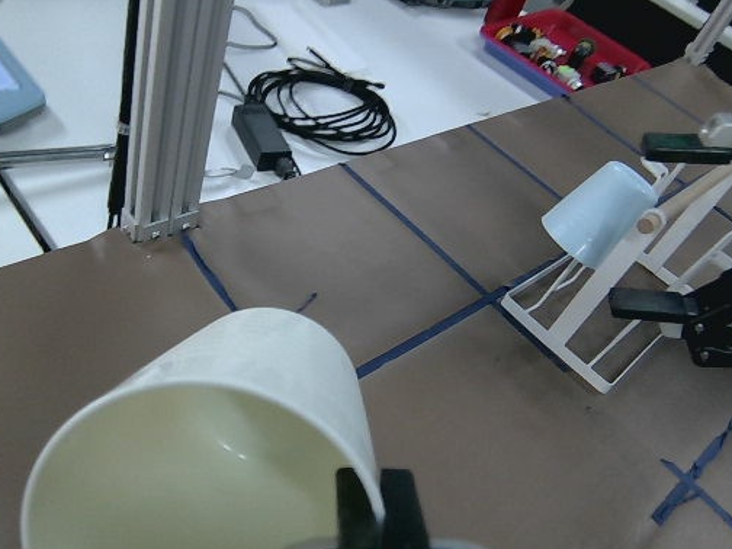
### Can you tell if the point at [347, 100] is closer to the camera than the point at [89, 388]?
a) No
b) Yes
a)

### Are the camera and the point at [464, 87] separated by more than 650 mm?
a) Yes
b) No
a)

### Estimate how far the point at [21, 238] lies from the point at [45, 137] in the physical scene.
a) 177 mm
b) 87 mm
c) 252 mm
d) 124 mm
a)

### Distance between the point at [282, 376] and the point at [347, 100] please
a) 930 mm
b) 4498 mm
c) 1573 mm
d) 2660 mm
a)

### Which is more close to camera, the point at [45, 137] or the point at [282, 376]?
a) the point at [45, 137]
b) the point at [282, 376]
b)

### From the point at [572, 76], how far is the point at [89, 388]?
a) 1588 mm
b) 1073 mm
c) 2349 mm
b)

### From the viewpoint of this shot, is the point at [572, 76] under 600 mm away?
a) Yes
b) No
b)

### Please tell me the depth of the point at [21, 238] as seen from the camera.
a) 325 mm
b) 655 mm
b)

